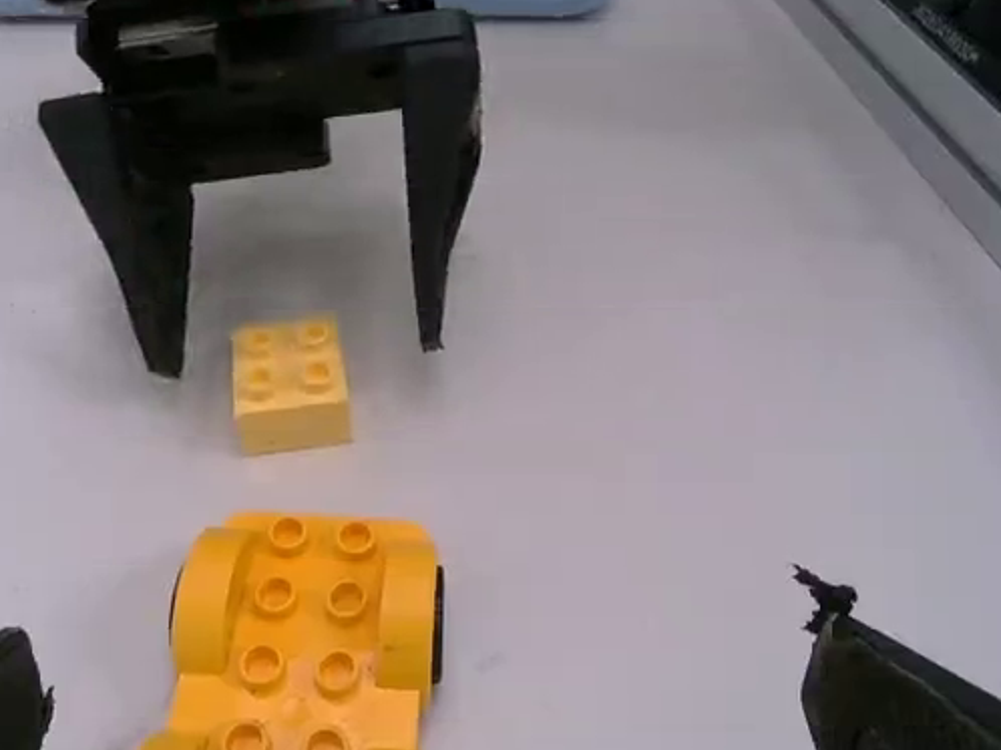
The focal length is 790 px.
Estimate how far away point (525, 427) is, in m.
0.24
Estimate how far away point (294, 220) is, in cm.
31.1
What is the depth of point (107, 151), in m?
0.21
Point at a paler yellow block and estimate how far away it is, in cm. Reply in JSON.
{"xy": [288, 366], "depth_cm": 22.9}
